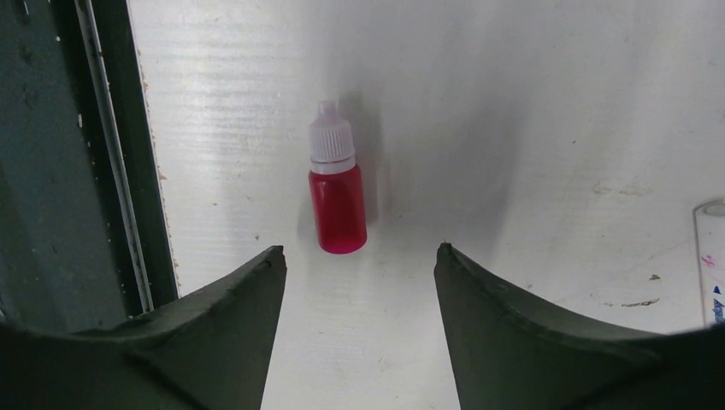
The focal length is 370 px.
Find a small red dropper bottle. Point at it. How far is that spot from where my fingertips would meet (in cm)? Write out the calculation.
Where the fingertips would meet: pixel (359, 252), depth ≈ 14.9 cm
Small red dropper bottle: pixel (336, 179), depth ≈ 13.5 cm
Forward = object depth − fingertip depth = 13.5 − 14.9 = -1.4 cm
Right of the fingertips ≈ -0.8 cm
Down from the fingertips ≈ -2.8 cm
Total distance = √(forward² + right² + down²) = √((-1.4)² + (-0.8)² + (-2.8)²) = 3.2 cm
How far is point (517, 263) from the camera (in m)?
0.174
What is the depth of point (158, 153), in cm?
15.0
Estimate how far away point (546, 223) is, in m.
0.164
